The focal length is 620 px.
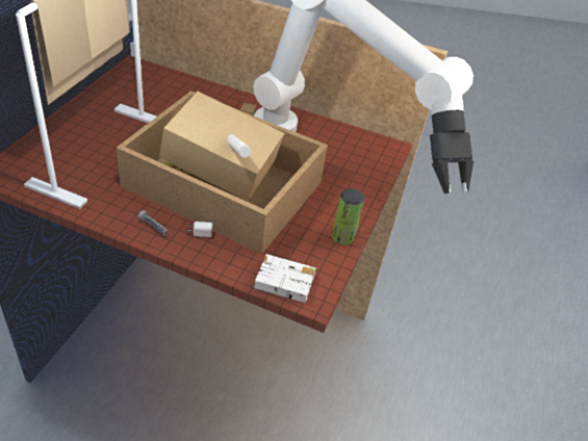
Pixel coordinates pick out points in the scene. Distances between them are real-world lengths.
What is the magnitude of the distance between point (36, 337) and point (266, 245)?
1.042 meters

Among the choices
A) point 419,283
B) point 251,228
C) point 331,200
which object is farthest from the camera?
point 419,283

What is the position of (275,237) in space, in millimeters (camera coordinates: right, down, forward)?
(-43, 39, 1435)

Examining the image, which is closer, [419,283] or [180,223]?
[180,223]

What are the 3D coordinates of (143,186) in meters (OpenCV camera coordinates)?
(-0.357, -0.080, 1.458)

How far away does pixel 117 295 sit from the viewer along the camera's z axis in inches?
93.56

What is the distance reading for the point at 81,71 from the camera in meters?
1.403

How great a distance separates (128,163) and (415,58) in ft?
2.299

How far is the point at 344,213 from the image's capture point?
1373mm

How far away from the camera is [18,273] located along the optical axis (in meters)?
1.789

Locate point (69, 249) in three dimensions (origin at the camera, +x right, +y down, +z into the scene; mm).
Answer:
(-737, 94, 2010)

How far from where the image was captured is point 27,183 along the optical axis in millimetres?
1456

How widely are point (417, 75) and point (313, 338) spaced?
1200 mm

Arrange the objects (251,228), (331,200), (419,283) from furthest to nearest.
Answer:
(419,283) > (331,200) > (251,228)

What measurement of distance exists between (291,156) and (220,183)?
0.763 ft

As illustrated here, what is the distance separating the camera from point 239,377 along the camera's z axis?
2.186 meters

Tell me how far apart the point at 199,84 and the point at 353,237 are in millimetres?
754

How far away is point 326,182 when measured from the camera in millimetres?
1599

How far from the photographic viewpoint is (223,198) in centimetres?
134.4

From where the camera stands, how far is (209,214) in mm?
1399

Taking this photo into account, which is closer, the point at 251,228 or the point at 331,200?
the point at 251,228

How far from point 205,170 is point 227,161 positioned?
0.071 m
